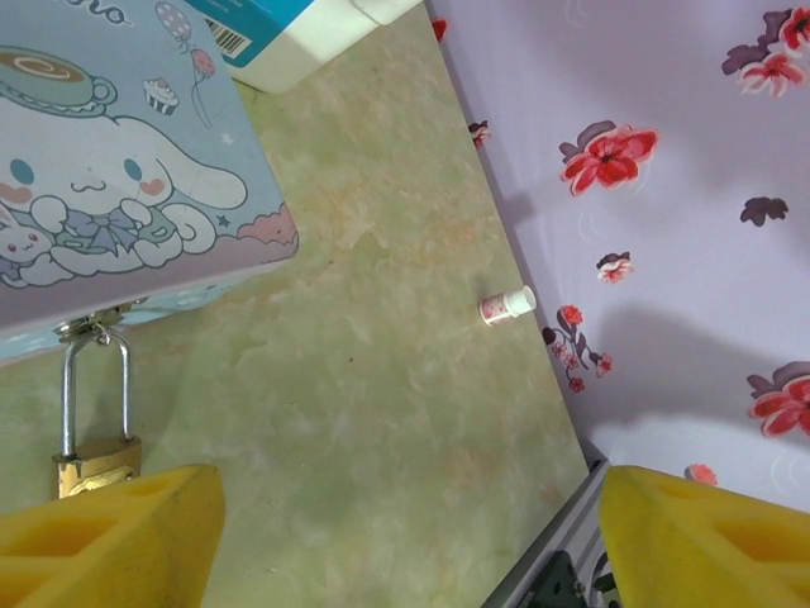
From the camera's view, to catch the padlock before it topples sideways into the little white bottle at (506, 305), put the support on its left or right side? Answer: right
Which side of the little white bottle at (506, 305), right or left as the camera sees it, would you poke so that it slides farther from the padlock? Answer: left
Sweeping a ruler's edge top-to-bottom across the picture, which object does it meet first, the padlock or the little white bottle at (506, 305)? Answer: the little white bottle
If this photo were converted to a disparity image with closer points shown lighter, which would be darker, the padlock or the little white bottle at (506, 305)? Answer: the little white bottle
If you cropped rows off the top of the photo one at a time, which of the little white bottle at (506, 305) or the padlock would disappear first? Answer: the little white bottle
